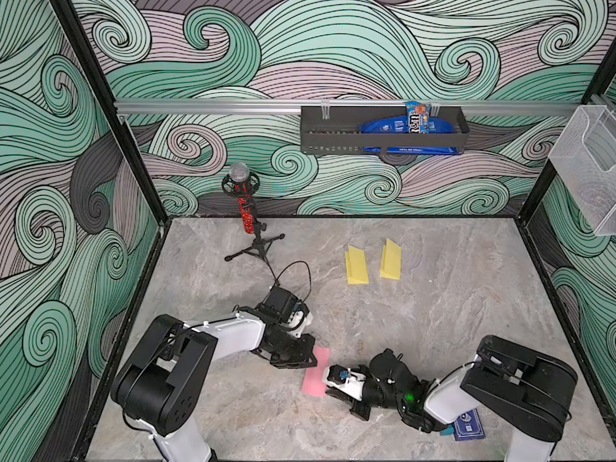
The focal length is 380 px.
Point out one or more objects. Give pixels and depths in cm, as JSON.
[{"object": "black tripod mic stand", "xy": [245, 184], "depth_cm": 97.7}]
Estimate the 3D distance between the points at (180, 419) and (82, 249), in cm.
58.4
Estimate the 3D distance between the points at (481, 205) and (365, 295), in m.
0.53
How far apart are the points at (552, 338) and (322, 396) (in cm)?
59.8
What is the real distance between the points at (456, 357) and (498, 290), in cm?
25.6
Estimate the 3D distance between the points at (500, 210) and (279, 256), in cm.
74.3
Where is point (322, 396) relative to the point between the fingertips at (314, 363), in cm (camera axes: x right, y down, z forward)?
1.8, 5.9, -5.3
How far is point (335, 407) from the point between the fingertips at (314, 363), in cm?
11.2
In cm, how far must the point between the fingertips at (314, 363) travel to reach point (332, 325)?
11.4
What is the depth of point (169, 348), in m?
0.53
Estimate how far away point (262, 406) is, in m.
0.86
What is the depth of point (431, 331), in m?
0.98
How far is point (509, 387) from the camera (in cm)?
49.4
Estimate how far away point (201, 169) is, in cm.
113.9
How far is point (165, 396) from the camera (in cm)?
46.7
